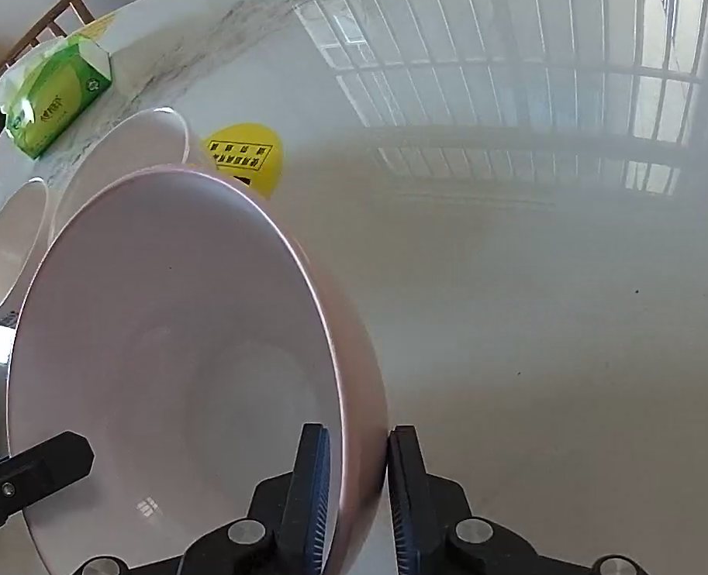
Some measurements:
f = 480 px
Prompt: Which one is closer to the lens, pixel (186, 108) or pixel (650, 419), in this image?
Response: Pixel (650, 419).

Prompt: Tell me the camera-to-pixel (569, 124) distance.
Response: 21.3 centimeters.

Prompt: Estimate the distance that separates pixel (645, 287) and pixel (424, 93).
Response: 16.1 centimeters.

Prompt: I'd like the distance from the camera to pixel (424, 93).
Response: 25.6 centimeters.

